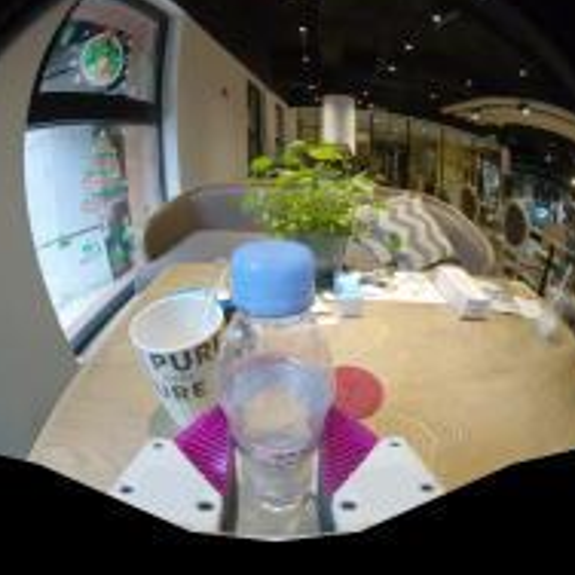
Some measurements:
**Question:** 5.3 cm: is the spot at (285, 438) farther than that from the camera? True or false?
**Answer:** true

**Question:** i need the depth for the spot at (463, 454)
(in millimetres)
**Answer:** 210 mm

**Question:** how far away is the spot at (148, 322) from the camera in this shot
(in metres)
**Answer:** 0.24 m

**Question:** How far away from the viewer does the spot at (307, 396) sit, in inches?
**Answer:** 4 in

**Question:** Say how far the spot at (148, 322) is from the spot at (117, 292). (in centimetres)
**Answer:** 126 cm

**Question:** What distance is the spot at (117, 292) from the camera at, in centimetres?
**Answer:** 123 cm

